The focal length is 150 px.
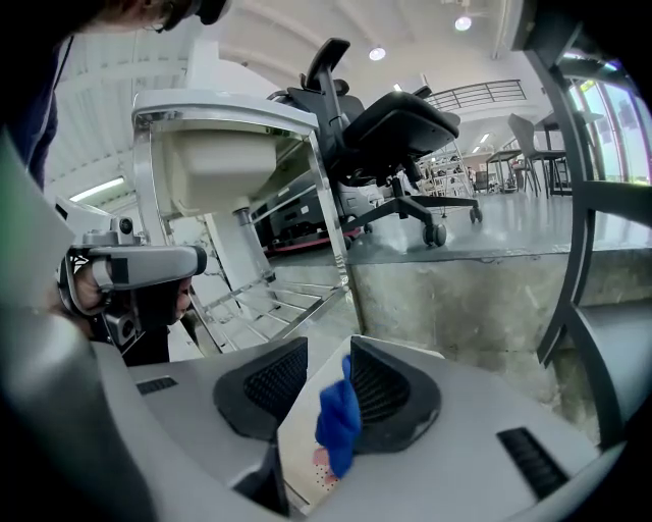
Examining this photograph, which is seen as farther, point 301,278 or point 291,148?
point 301,278

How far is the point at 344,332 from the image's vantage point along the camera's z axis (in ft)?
1.972

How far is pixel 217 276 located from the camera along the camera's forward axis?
3.116 feet

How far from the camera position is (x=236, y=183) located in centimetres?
34.6

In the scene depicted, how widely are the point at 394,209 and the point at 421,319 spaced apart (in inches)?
18.08

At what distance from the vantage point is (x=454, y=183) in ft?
11.683

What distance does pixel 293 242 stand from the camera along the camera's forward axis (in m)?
0.915

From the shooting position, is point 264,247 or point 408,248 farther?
point 264,247

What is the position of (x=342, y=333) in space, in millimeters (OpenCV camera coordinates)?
(65, 280, 604)

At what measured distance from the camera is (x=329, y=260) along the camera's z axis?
0.618 m

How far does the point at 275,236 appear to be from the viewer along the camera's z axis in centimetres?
109.3

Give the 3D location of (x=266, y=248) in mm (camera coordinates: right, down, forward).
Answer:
(-517, -152, 1261)

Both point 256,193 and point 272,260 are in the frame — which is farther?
point 272,260

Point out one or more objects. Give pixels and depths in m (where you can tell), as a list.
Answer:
- basket (299, 449)
- office chair (387, 126): 0.342 m
- blue towel (337, 420)

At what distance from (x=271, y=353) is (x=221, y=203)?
50.5cm

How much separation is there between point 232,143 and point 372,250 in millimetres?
522

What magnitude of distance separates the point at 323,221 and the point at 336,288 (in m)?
0.460

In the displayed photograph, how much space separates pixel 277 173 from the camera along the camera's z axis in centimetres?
57.5
